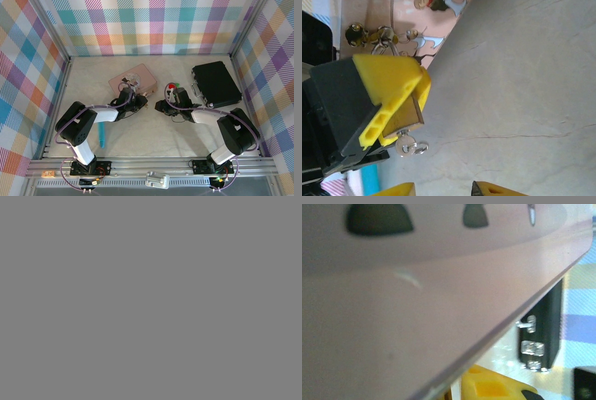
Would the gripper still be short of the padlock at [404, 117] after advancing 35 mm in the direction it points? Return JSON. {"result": true}
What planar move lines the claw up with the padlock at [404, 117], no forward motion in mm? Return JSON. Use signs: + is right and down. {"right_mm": -25, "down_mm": -16}
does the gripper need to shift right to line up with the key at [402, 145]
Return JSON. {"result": false}
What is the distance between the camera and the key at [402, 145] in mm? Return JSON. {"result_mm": 132}
